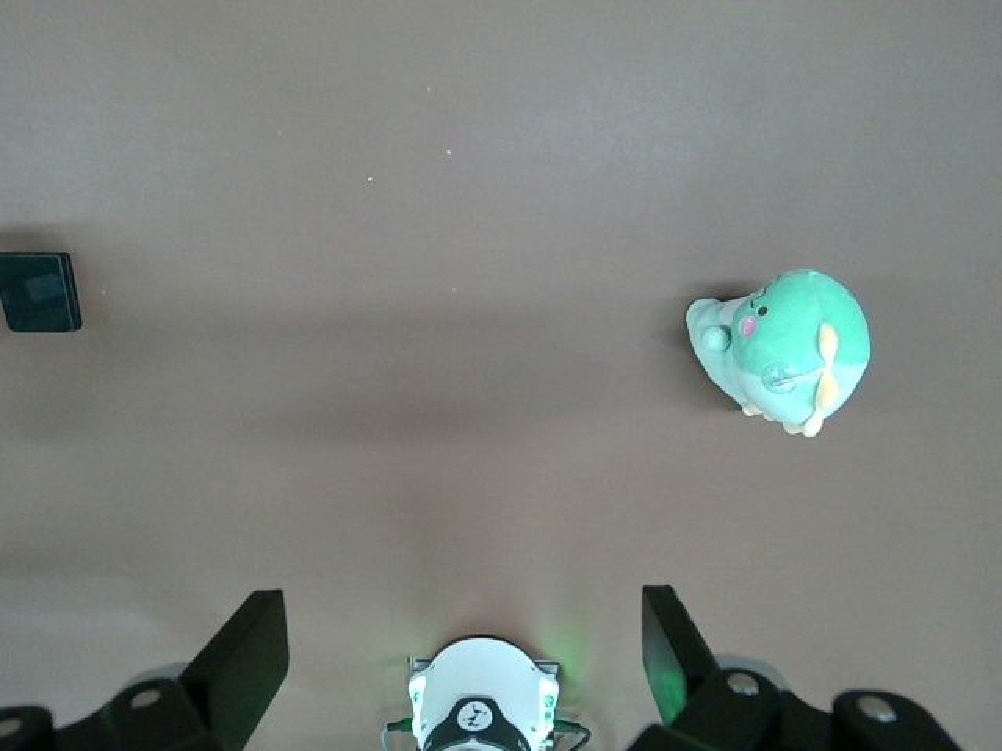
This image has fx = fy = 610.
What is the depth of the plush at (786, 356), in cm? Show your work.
Actual size ~ 12.6 cm
Endpoints: (764, 286), (811, 435)
Size in pixels = sqrt((811 - 764)**2 + (435 - 286)**2) = 156 px
Depth = focal length * actual size / size in pixels = 610 * 12.6 / 156 = 49.3 cm
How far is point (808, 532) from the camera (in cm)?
69.2
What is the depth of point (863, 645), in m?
0.731
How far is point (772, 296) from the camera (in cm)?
47.6
